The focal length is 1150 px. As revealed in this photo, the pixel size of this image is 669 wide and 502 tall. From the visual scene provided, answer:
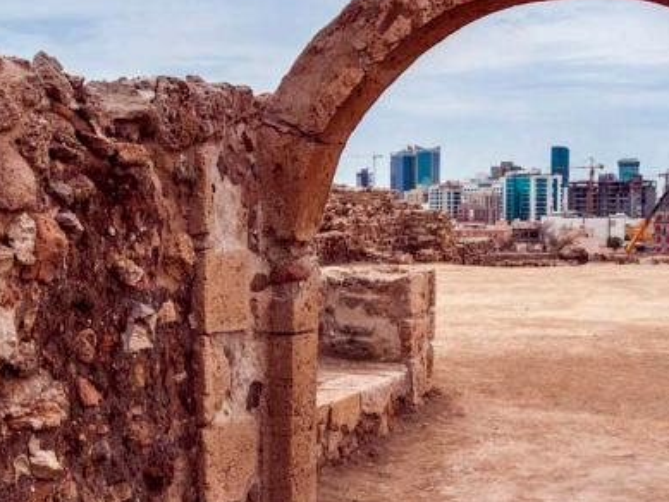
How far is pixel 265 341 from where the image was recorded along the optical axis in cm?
477

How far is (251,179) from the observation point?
15.4 feet

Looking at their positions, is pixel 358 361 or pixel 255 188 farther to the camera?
pixel 358 361

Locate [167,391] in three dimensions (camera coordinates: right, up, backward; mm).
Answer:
(-599, -506, -4147)

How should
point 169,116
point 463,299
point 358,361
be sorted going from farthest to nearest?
point 463,299 > point 358,361 > point 169,116

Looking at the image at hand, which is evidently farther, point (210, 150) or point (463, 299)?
point (463, 299)

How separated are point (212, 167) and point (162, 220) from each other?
1.26 feet

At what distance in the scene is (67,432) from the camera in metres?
3.49

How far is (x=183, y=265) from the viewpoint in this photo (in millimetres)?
4204

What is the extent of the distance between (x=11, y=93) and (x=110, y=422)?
111 cm

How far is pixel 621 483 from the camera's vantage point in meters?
6.95

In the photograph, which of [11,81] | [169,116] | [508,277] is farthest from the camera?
[508,277]

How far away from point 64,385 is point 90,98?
3.24 feet

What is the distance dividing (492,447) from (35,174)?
5.20m

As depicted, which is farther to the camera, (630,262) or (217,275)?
(630,262)

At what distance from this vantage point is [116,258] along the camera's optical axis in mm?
3793

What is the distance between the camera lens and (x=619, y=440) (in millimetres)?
7993

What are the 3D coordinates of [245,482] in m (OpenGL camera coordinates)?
(-0.36, -0.94, -4.62)

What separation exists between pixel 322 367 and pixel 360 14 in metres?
4.38

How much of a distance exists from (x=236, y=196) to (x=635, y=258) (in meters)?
25.0

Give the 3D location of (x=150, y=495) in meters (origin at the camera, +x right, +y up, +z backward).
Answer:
(-0.64, -0.85, -4.00)

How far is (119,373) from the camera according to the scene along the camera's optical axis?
3.81 meters

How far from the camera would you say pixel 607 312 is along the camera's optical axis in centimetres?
1434
